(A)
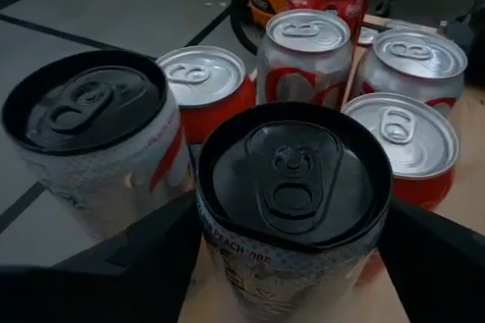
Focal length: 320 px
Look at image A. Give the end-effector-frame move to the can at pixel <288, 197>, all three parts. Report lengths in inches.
Left: 0.1 inches, then up: 0.6 inches, then back: 0.8 inches
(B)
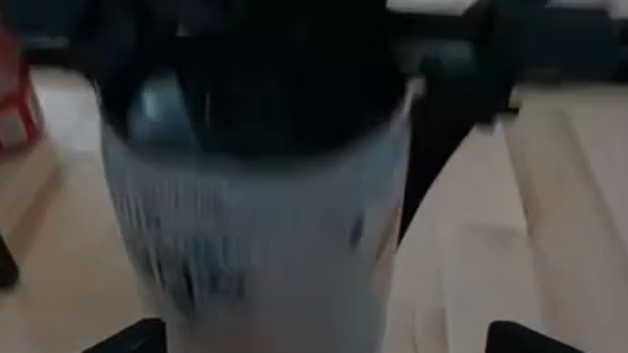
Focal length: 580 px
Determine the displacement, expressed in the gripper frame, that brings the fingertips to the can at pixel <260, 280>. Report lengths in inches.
Left: 0.5 inches, then up: 0.5 inches, then forward: 0.1 inches
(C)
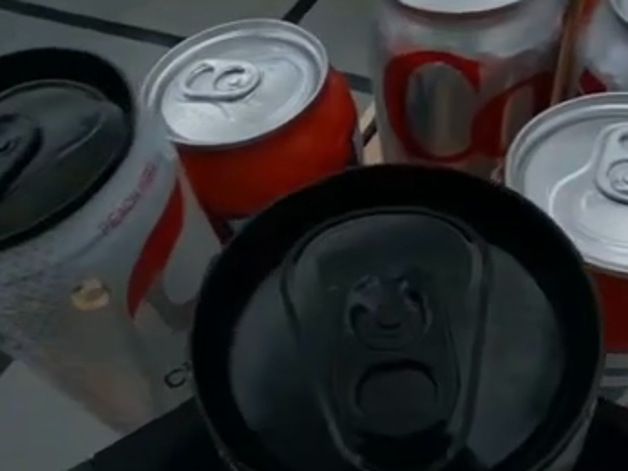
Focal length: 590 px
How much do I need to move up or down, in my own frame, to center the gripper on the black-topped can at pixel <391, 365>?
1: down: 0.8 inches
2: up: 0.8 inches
2
